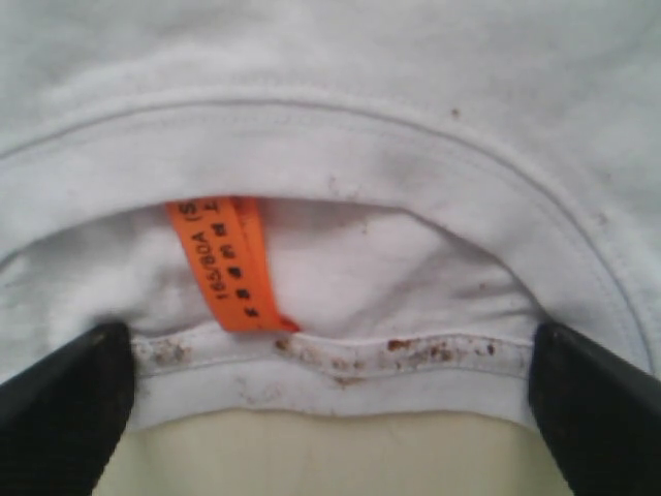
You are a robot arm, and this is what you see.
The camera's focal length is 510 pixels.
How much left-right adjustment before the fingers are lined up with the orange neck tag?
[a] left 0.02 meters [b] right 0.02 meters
[a] left 0.02 meters
